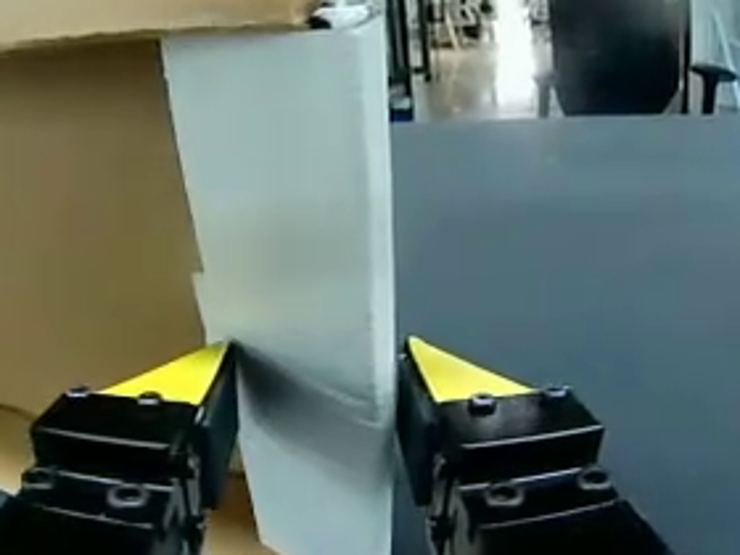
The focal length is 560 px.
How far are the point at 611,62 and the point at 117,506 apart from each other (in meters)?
1.907

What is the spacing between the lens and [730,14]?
2277 millimetres

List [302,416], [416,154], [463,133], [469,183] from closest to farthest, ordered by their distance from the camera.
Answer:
[302,416], [469,183], [416,154], [463,133]

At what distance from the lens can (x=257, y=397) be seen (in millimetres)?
113

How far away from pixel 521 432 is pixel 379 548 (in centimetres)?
5.2

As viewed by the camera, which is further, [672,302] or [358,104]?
[672,302]

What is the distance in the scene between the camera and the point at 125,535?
0.065 m

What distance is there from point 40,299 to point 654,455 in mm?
193

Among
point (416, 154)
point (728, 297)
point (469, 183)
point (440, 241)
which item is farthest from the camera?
point (416, 154)

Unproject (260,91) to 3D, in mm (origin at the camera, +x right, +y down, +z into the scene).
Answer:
(-16, -27, 78)

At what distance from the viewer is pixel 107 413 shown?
81mm

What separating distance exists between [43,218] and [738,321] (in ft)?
0.852

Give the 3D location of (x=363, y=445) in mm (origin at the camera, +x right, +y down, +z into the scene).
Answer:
(-1, 33, 104)

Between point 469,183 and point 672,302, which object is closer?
point 672,302

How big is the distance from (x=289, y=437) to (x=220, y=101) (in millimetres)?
69

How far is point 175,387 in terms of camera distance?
0.308 ft

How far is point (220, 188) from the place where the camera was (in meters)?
0.091

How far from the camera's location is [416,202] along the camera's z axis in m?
0.366

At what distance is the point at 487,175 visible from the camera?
0.398 m

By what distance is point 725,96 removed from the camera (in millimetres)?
2373

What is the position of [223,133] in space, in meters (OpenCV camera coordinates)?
(-0.023, -0.023, 0.085)

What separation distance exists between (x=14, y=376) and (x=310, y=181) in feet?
0.511

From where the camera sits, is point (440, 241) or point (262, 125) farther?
point (440, 241)
